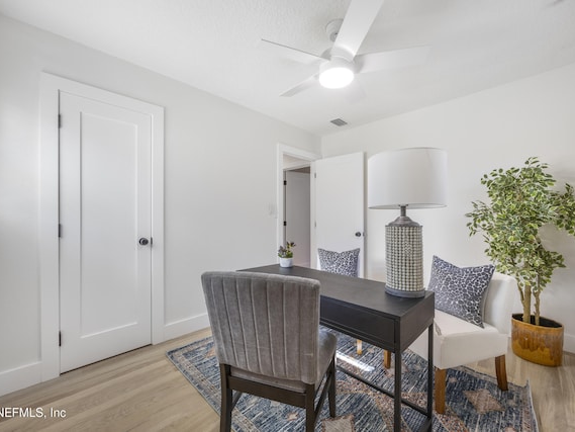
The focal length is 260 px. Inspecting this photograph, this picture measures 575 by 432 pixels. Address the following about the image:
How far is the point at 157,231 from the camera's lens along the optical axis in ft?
7.55

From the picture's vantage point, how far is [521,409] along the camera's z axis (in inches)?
61.7

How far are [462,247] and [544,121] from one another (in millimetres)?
1302

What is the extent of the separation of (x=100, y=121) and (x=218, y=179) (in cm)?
112

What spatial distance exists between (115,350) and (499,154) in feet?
12.7

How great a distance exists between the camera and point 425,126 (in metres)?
3.06

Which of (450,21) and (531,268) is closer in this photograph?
(450,21)

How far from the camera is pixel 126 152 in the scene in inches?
84.5

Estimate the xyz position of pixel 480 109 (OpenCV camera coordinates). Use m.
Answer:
(1.94, -1.07, 2.69)

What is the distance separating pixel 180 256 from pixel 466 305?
2.33 meters

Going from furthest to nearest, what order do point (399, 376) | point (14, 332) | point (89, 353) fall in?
point (89, 353) > point (14, 332) > point (399, 376)

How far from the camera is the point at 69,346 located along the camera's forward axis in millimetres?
1862

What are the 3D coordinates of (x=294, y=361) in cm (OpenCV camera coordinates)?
(3, 58, 103)

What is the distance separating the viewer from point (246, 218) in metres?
3.05

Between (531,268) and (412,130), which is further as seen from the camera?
(412,130)

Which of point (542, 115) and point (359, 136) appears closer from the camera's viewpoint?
point (542, 115)

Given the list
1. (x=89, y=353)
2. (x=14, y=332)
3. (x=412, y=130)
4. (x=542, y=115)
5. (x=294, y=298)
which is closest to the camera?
(x=294, y=298)

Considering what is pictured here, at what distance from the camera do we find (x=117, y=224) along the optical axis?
2099 mm

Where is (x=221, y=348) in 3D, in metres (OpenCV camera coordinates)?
(-0.29, 0.58, 1.14)

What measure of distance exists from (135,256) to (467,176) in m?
3.31

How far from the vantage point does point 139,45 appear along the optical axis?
1918 mm

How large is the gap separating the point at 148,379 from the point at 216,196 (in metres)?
1.67

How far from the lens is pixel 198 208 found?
2616 mm
